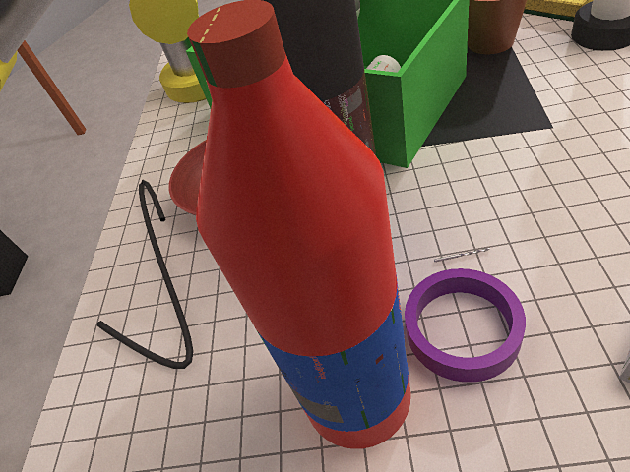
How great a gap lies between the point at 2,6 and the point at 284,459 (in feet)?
2.19

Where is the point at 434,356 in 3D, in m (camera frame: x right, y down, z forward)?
(0.094, 0.095, 0.365)

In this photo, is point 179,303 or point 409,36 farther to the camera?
point 409,36

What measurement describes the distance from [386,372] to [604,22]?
58.5 centimetres

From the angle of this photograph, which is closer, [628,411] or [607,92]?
[628,411]

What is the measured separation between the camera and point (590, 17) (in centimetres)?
61.6

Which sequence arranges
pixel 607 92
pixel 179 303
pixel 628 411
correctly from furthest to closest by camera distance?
pixel 607 92 > pixel 179 303 > pixel 628 411

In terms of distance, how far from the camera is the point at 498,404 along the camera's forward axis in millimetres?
355

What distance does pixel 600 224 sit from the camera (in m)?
0.44

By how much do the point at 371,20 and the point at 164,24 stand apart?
0.964 ft

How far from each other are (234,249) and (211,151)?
39 millimetres

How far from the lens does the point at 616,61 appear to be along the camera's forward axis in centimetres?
59.9

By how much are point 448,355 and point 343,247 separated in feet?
0.72

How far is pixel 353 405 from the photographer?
291 mm

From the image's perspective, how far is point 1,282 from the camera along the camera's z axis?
1.50 m

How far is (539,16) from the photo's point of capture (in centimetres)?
70.9

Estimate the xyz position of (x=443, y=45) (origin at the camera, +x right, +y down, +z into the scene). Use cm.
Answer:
(14.9, -22.0, 53.7)

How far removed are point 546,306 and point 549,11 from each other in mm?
517

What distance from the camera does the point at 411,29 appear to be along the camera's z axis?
2.060 ft

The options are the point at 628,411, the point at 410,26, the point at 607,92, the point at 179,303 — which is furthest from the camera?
the point at 410,26

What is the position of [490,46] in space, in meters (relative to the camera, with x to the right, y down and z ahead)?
(0.249, -0.269, 0.658)

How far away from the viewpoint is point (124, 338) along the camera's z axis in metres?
0.46

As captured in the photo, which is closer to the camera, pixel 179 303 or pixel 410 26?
pixel 179 303
